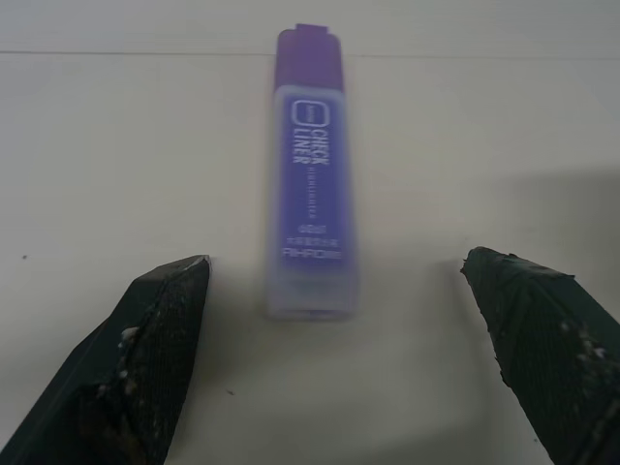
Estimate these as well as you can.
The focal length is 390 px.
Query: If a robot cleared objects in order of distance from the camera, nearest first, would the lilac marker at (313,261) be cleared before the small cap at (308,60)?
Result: yes
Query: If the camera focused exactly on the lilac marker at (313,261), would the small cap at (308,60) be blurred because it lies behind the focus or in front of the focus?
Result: behind the focus
